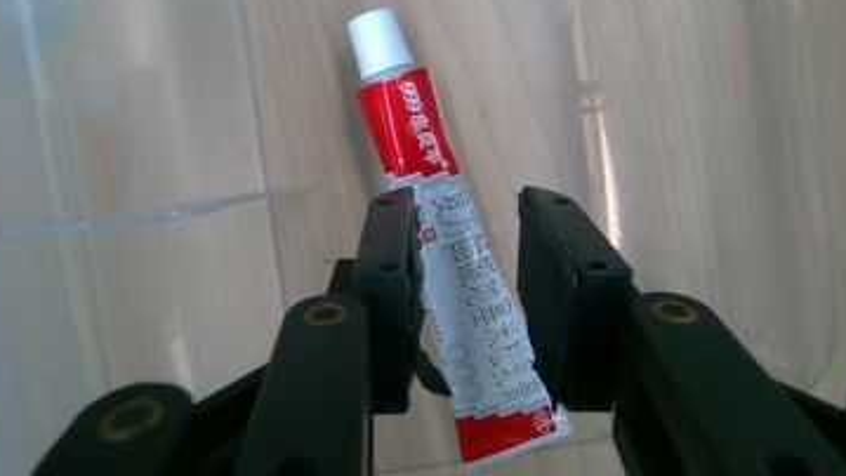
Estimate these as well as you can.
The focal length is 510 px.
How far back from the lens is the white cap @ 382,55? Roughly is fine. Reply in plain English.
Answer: In camera coordinates, the white cap @ 382,55 has a depth of 0.14 metres.
